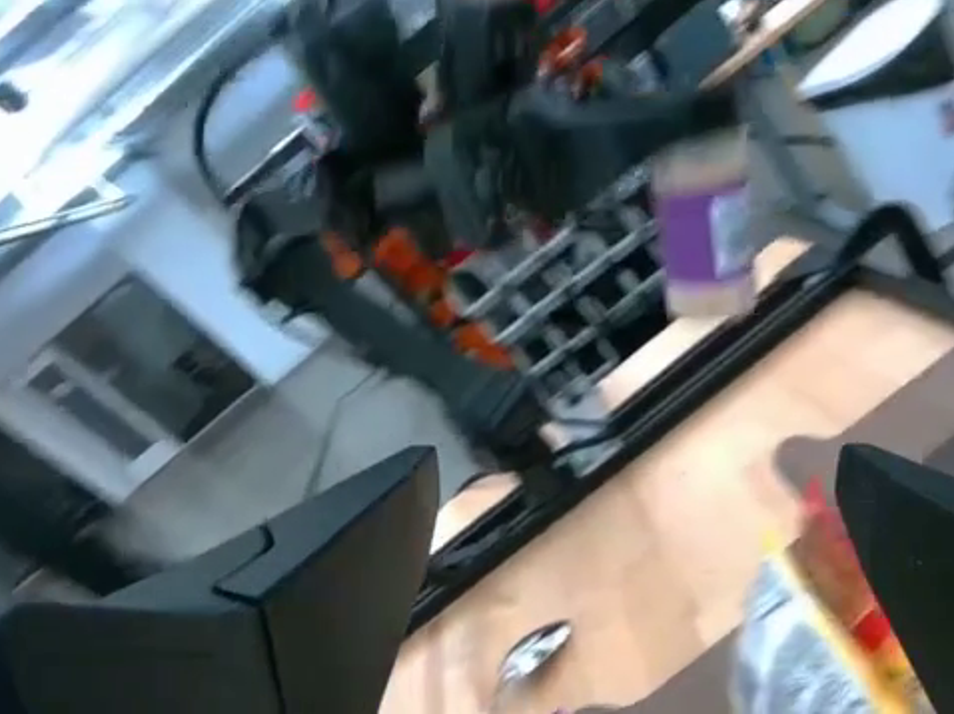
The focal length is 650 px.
grip width for the bottle @ 701,166 ... 42 millimetres
spatial distance the purple label @ 701,216 to the bottle @ 701,166 ... 23 millimetres
the bottle @ 701,166 overall length ... 88 millimetres
